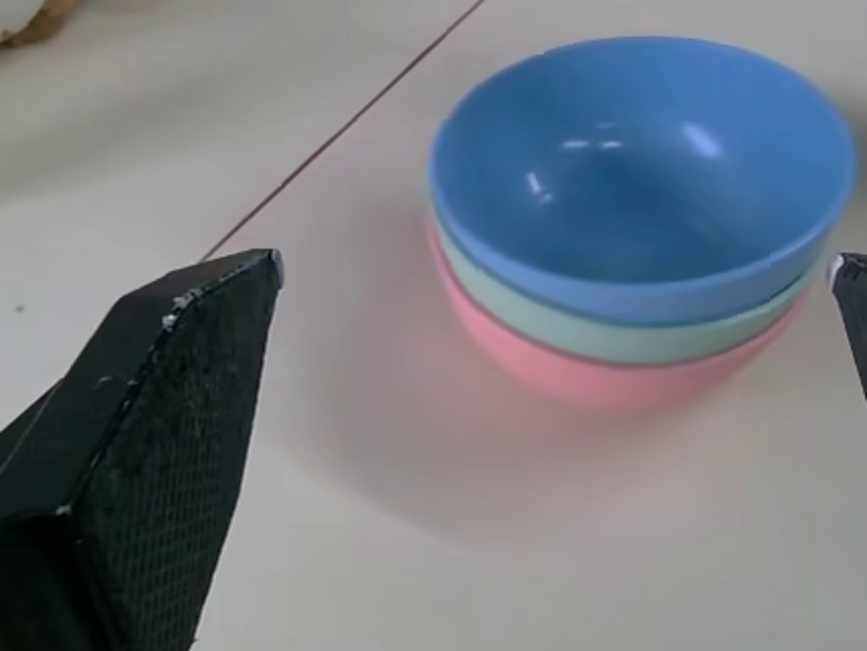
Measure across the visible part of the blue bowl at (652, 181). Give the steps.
Physical size ≈ 12.5 cm
Edge pixels: (431, 181), (853, 181)
Size in pixels = 853 - 431 = 422 px
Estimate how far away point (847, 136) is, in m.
0.24
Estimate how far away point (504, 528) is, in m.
0.23
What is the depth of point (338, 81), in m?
0.39
